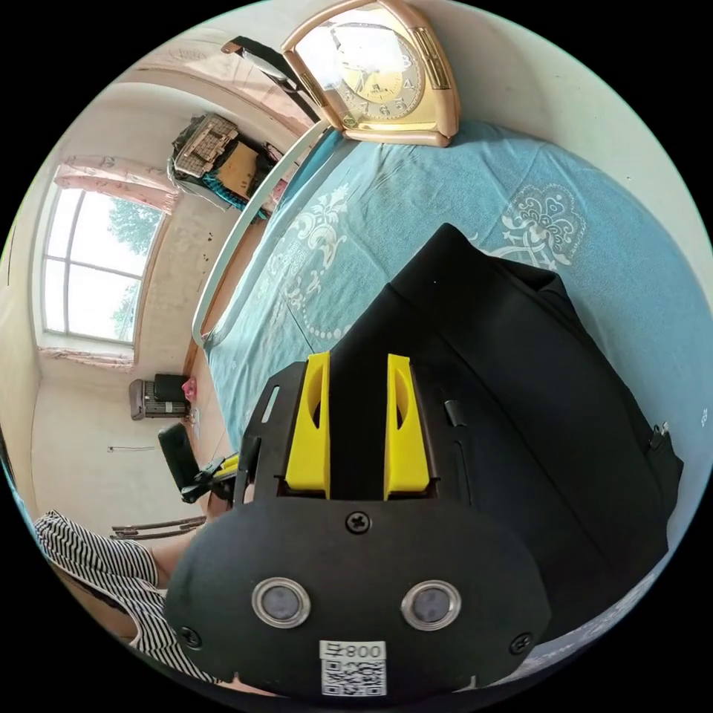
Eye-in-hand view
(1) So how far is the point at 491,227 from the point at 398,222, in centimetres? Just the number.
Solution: 12.5
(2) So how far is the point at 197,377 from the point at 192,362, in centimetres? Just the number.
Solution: 46.1
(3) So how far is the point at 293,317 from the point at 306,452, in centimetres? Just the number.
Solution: 32.3
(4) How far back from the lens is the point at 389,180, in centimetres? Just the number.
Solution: 25.9
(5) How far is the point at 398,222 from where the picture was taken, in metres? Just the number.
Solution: 0.247
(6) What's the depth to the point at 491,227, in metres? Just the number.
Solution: 0.176
